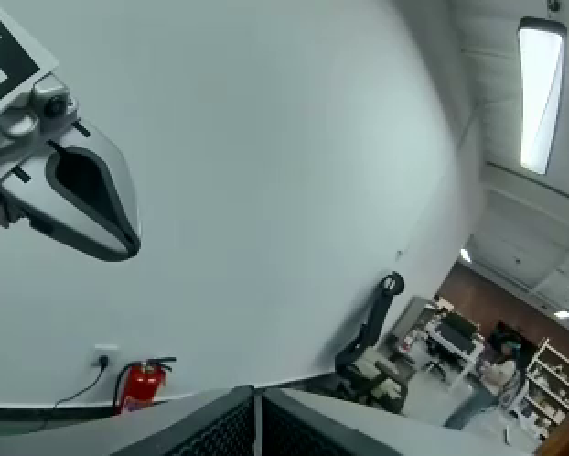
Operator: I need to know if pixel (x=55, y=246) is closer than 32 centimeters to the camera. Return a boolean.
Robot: False
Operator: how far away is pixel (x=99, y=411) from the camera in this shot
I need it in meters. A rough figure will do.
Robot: Approximately 0.85 meters.
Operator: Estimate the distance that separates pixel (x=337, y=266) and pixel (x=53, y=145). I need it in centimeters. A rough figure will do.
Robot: My estimate is 142 centimeters.
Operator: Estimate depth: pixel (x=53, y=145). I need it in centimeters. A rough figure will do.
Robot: About 16 centimeters from the camera.
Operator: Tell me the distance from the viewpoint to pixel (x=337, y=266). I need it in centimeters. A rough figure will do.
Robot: Estimated at 148 centimeters.
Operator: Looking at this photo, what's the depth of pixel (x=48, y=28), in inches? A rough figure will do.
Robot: Approximately 16 inches.
